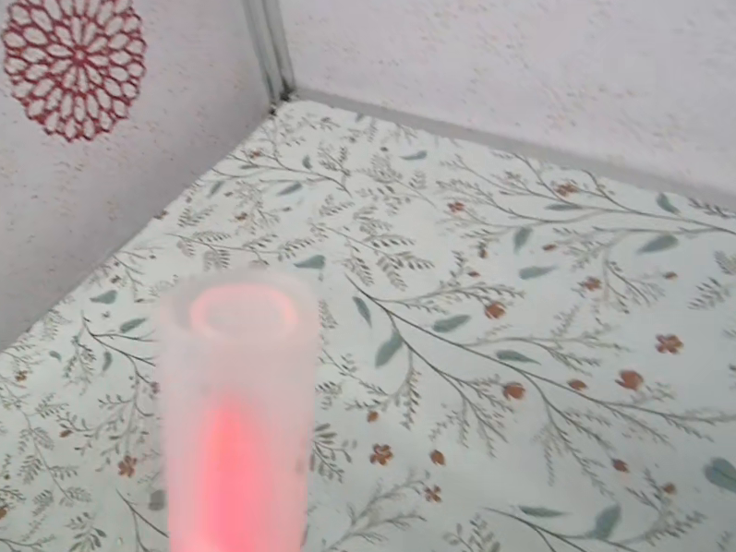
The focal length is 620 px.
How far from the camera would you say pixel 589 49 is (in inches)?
24.01

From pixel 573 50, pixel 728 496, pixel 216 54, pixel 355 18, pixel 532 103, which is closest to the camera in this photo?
pixel 728 496

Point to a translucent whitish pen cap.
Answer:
(237, 407)

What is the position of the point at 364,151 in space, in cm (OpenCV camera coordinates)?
(-1.2, -12.7, 71.1)

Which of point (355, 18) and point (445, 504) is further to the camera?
point (355, 18)

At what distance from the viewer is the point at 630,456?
0.43 meters

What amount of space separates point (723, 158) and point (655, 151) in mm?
51

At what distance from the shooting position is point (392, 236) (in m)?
0.61

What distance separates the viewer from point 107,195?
0.73m

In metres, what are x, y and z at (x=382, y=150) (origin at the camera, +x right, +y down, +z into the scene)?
(0.008, -0.125, 0.705)

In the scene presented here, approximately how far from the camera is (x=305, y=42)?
2.675 ft

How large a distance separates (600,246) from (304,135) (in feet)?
1.16

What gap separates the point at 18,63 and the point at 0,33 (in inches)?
1.21

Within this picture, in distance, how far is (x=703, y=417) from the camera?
1.468 feet

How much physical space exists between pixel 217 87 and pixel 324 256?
1.103 ft

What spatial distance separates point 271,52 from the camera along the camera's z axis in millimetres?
830

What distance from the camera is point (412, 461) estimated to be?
0.45 meters

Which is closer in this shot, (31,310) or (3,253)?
(3,253)
